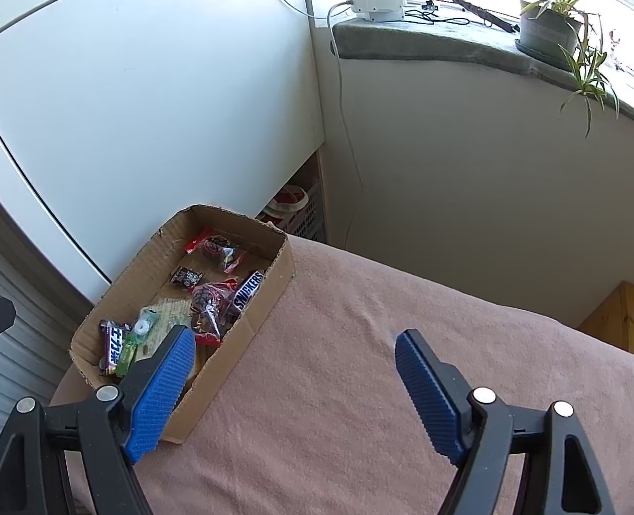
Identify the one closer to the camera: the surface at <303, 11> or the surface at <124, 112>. The surface at <124, 112> is nearer the lens.
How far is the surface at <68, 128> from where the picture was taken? Depth: 9.2 inches.
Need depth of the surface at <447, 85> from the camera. Approximately 19.8 inches.
